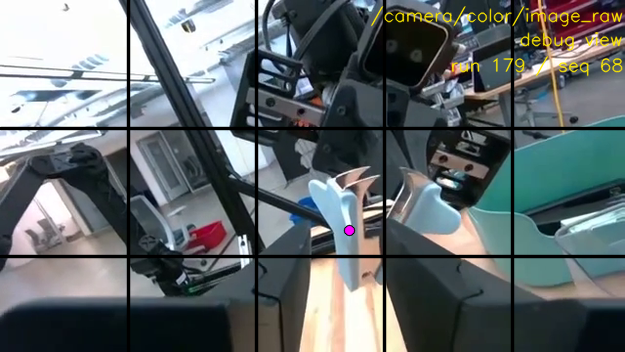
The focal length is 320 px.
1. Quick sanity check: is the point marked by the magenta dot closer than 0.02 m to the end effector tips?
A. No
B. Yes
B
